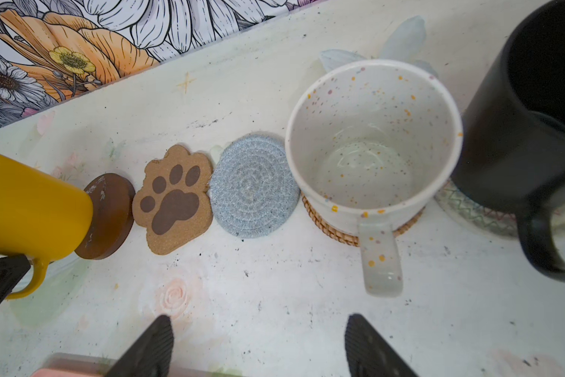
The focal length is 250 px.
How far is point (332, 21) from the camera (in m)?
0.297
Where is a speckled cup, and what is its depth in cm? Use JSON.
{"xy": [373, 135], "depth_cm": 21.4}
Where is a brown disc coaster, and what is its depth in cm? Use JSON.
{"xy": [110, 189], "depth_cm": 34.0}
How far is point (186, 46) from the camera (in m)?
0.407
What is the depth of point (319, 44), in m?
0.295
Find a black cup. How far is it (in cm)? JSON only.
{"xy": [542, 146], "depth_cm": 11.4}
